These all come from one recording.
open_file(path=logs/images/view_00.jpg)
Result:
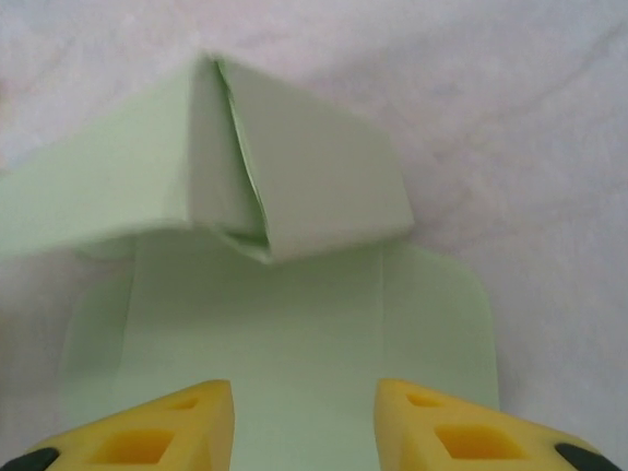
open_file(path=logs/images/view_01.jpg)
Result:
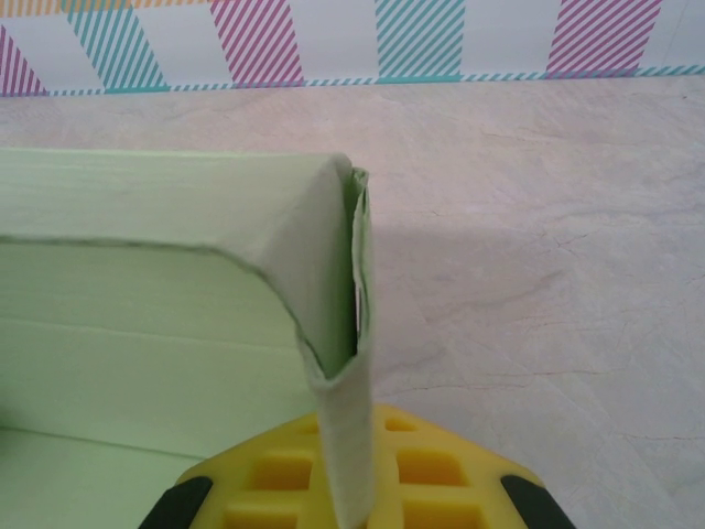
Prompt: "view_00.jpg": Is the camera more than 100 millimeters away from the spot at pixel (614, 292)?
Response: yes

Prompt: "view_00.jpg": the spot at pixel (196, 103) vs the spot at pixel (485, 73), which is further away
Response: spot at pixel (485, 73)

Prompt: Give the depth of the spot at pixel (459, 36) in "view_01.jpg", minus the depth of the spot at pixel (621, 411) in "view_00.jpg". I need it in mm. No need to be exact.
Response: 291

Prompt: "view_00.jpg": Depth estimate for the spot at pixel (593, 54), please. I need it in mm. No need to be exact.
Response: 188

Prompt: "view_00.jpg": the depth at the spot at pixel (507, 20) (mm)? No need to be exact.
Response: 207

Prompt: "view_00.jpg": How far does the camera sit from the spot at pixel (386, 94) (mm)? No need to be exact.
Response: 215

